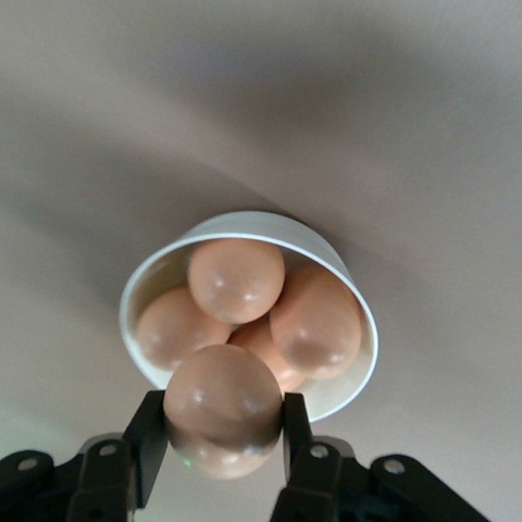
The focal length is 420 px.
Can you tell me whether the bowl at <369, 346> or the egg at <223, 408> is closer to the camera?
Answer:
egg
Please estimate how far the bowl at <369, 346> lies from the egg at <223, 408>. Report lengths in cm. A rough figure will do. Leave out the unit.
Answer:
8
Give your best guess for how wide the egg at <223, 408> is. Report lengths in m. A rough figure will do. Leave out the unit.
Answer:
0.04
